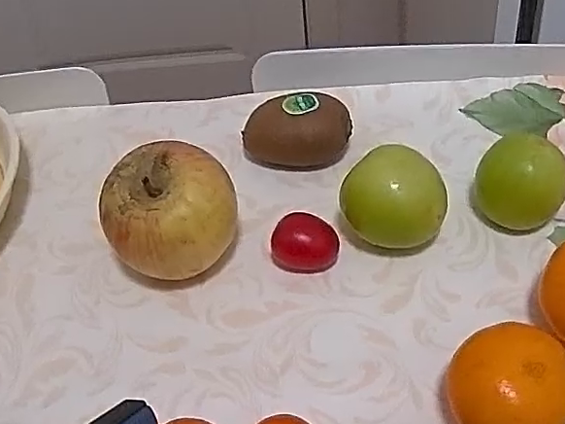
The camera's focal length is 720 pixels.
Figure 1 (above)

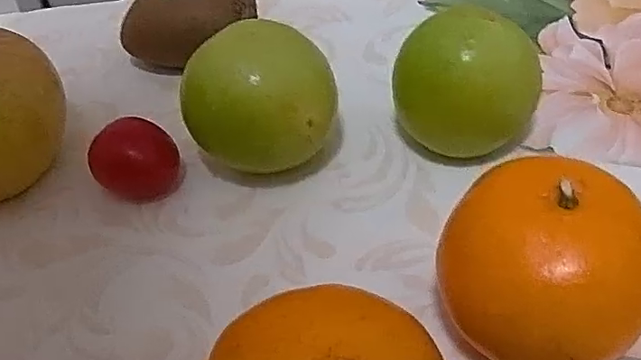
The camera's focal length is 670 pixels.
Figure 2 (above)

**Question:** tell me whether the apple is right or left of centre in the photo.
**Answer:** Right

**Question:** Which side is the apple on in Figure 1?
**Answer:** Left

